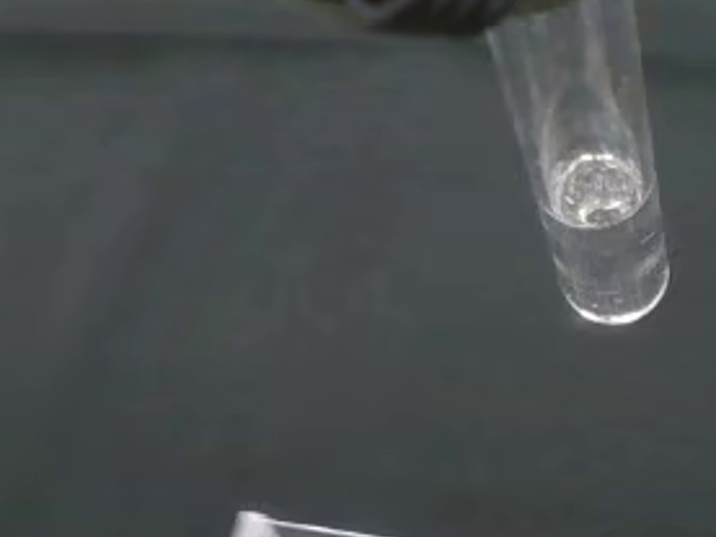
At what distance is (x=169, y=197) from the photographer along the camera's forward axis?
1.749 feet

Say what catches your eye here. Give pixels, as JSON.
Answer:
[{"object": "test tube", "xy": [593, 163]}]

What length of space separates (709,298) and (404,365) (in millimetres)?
91

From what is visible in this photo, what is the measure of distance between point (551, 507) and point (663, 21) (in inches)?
6.98

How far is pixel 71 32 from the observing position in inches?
23.07

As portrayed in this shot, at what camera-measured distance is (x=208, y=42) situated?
568 millimetres

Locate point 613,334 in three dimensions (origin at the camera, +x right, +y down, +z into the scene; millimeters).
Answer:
(75, 20, 471)

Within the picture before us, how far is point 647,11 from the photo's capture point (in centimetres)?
53.3

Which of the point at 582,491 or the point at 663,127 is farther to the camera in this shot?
the point at 663,127

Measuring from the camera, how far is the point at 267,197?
0.525 m

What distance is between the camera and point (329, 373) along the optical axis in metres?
0.483

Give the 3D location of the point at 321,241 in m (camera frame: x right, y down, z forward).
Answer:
(-0.012, -0.009, 0.510)

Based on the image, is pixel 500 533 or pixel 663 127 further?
pixel 663 127

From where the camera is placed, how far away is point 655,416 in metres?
0.453

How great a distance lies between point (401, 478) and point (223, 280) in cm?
9.6

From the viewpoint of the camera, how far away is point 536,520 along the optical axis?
0.443 m

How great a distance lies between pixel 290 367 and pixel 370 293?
3.5 centimetres

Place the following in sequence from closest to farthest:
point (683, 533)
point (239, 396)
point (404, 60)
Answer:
1. point (683, 533)
2. point (239, 396)
3. point (404, 60)
